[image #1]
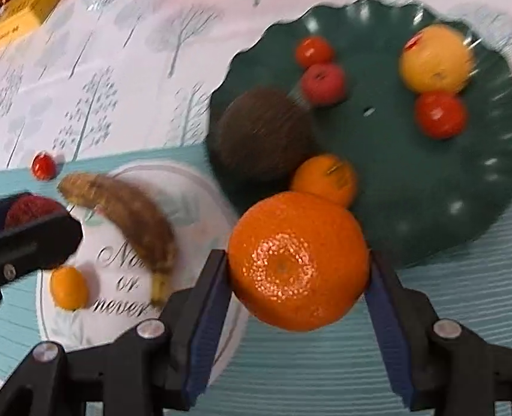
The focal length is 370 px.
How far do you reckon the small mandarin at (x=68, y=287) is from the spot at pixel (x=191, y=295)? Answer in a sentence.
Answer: The actual distance between the small mandarin at (x=68, y=287) and the spot at pixel (x=191, y=295) is close to 20.3 cm.
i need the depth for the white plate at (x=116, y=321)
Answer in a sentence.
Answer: From the look of it, the white plate at (x=116, y=321) is 25.4 cm from the camera.
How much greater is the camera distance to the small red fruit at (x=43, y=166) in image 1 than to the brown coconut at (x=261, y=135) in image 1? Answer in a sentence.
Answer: Measured from the camera, the small red fruit at (x=43, y=166) in image 1 sits behind the brown coconut at (x=261, y=135) in image 1 by 11.0 cm.
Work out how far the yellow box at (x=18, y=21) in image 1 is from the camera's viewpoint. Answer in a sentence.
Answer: The depth of the yellow box at (x=18, y=21) in image 1 is 52.4 cm.
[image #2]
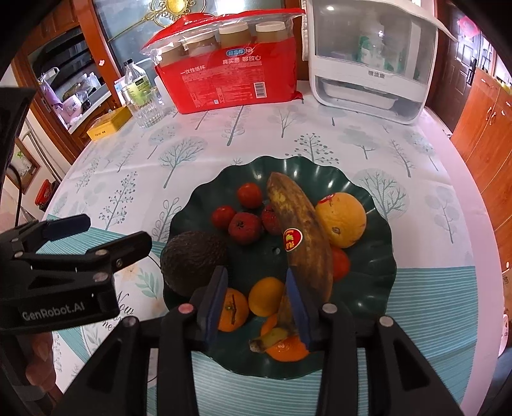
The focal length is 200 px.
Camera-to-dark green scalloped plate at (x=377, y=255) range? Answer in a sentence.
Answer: The dark green scalloped plate at (x=377, y=255) appears at a camera distance of 16.5 cm.
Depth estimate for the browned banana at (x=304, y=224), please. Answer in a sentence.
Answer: The browned banana at (x=304, y=224) has a depth from the camera of 14.7 cm.
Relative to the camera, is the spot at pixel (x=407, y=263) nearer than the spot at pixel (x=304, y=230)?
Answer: No
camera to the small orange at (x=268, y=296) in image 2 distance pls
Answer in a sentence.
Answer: The distance from the camera to the small orange at (x=268, y=296) in image 2 comes out to 15.2 cm.
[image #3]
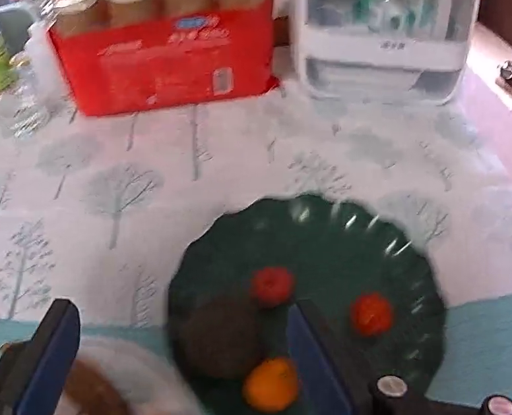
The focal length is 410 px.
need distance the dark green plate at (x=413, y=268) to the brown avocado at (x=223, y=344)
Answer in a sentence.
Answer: The Euclidean distance from the dark green plate at (x=413, y=268) to the brown avocado at (x=223, y=344) measures 19.1 cm.
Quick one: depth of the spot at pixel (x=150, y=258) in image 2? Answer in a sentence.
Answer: Looking through the camera, the spot at pixel (x=150, y=258) in image 2 is about 22.2 cm away.
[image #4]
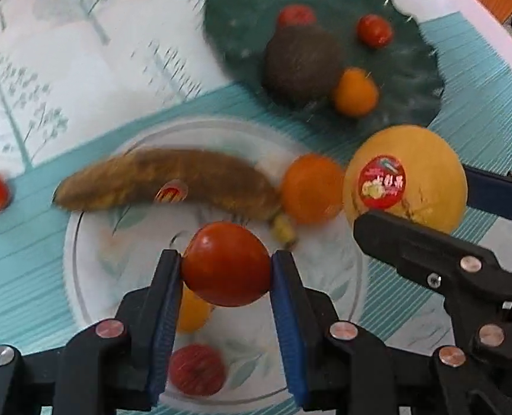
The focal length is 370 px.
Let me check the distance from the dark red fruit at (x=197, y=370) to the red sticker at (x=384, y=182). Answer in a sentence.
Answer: Measured point to point, the dark red fruit at (x=197, y=370) and the red sticker at (x=384, y=182) are 13.4 cm apart.
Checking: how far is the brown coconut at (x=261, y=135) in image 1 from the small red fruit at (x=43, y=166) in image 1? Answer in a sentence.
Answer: Between the brown coconut at (x=261, y=135) in image 1 and the small red fruit at (x=43, y=166) in image 1, the distance is 24.5 cm.
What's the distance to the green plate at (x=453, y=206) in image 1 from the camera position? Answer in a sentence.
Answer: The camera sees the green plate at (x=453, y=206) in image 1 at a depth of 20.1 cm.
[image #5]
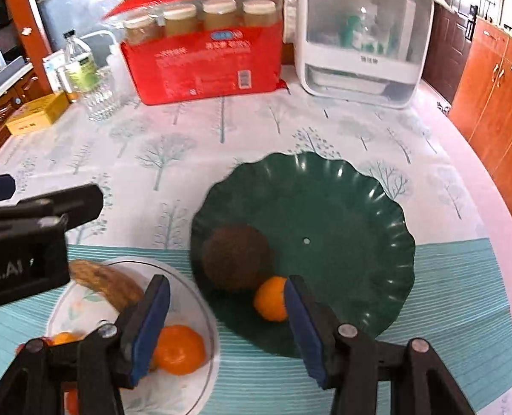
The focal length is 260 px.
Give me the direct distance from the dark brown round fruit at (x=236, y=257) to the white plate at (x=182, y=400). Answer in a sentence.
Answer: The 3D distance between the dark brown round fruit at (x=236, y=257) and the white plate at (x=182, y=400) comes to 14.3 cm.
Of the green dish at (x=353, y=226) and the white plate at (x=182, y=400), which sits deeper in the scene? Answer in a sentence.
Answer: As for the green dish at (x=353, y=226) and the white plate at (x=182, y=400), the farther away is the green dish.
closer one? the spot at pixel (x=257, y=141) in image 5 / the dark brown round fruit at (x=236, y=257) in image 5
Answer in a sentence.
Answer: The spot at pixel (x=257, y=141) in image 5 and the dark brown round fruit at (x=236, y=257) in image 5 differ in depth, and the closer of them is the dark brown round fruit at (x=236, y=257) in image 5.
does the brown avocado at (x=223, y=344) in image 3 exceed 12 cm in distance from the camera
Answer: Yes
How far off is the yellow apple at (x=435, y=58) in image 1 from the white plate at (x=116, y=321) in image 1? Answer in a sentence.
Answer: The estimated distance from the yellow apple at (x=435, y=58) in image 1 to the white plate at (x=116, y=321) in image 1 is 29.8 cm.
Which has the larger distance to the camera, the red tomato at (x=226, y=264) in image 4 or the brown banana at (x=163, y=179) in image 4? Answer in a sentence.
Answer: Comparing how far the red tomato at (x=226, y=264) in image 4 and the brown banana at (x=163, y=179) in image 4 are from the camera, the farther is the brown banana.
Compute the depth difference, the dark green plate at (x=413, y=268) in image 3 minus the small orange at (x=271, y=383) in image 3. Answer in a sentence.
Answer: The distance from the camera to the dark green plate at (x=413, y=268) in image 3 minus the distance to the small orange at (x=271, y=383) in image 3 comes out to 8.2 cm.
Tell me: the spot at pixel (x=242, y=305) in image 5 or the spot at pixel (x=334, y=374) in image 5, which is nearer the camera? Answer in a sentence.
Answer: In the comparison between the spot at pixel (x=242, y=305) in image 5 and the spot at pixel (x=334, y=374) in image 5, the closer to the camera is the spot at pixel (x=334, y=374) in image 5.
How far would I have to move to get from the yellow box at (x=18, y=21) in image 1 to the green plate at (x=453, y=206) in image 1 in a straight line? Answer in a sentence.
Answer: The straight-line distance between the yellow box at (x=18, y=21) in image 1 and the green plate at (x=453, y=206) in image 1 is 74.9 cm.
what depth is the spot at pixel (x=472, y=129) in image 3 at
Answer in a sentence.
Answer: Looking through the camera, the spot at pixel (x=472, y=129) in image 3 is about 52.4 cm away.
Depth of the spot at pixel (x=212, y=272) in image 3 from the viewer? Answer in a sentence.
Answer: The camera is separated from the spot at pixel (x=212, y=272) in image 3 by 35.9 cm.
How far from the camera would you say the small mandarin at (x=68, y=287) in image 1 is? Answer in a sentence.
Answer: The distance from the camera to the small mandarin at (x=68, y=287) in image 1 comes out to 25.0 cm.
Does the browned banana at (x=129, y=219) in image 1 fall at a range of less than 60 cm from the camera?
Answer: Yes
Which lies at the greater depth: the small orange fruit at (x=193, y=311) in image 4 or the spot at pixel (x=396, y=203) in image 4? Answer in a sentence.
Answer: Between the small orange fruit at (x=193, y=311) in image 4 and the spot at pixel (x=396, y=203) in image 4, the object deeper in the scene is the small orange fruit at (x=193, y=311) in image 4.
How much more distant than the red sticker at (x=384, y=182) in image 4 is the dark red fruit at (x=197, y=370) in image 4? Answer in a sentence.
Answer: The camera's distance to the dark red fruit at (x=197, y=370) in image 4 is greater than its distance to the red sticker at (x=384, y=182) in image 4 by 5.1 cm.
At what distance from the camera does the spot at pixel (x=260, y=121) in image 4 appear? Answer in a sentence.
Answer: The camera is separated from the spot at pixel (x=260, y=121) in image 4 by 27.6 cm.
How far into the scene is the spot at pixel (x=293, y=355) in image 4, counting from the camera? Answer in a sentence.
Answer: The depth at the spot at pixel (x=293, y=355) in image 4 is 8.3 cm.
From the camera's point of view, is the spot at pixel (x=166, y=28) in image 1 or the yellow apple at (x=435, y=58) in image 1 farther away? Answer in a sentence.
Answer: Ranking the yellow apple at (x=435, y=58) in image 1 and the spot at pixel (x=166, y=28) in image 1 by depth, the farther comes out as the spot at pixel (x=166, y=28) in image 1.
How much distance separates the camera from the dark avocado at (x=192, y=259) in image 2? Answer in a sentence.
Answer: Measured from the camera, the dark avocado at (x=192, y=259) in image 2 is 15.0 cm away.
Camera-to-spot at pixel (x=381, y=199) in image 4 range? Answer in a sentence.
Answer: Relative to the camera, the spot at pixel (x=381, y=199) in image 4 sits at a depth of 13.0 cm.
